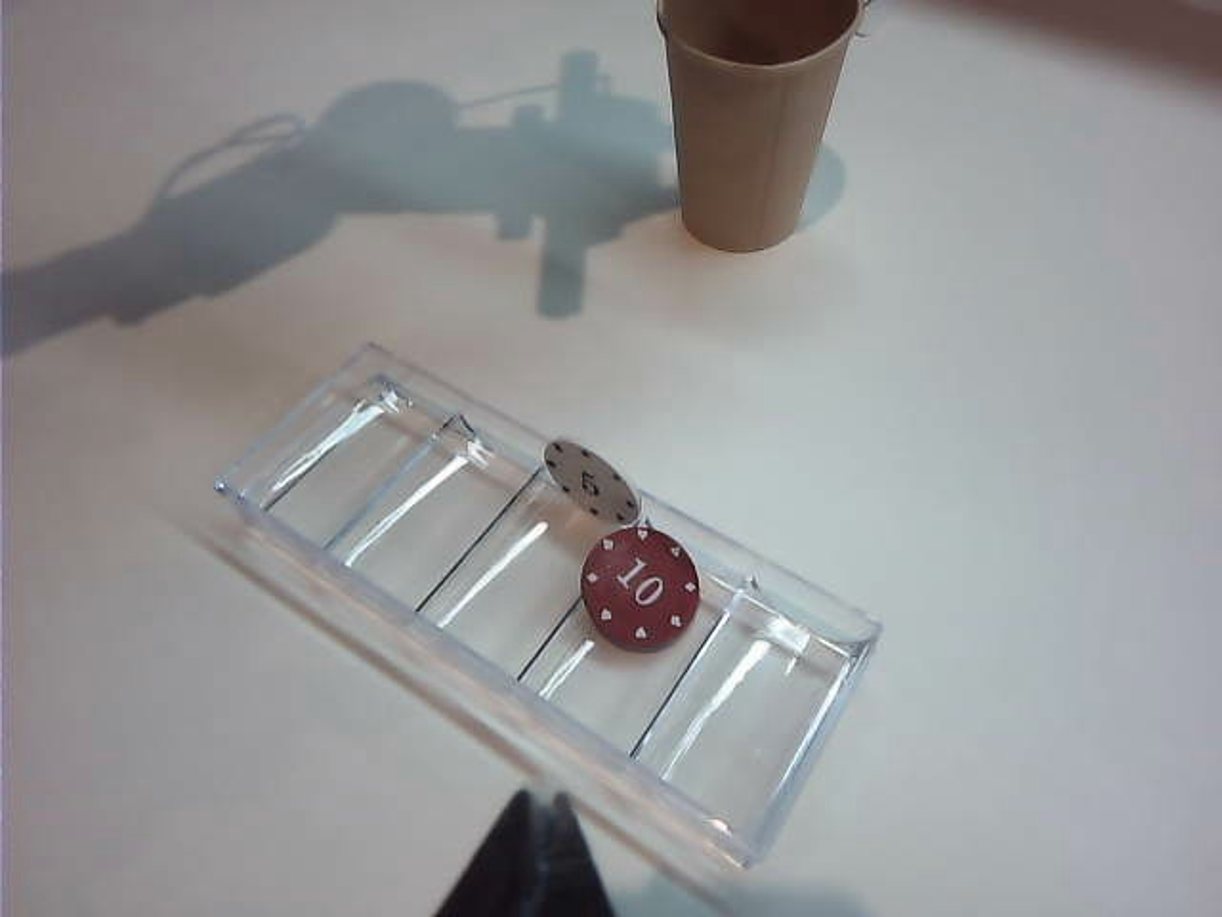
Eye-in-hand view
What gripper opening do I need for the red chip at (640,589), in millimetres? 39 mm
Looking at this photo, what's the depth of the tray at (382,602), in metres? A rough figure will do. 0.29 m
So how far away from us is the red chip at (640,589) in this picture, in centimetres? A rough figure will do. 27 cm
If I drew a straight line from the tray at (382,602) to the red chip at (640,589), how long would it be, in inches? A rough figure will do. 3 in
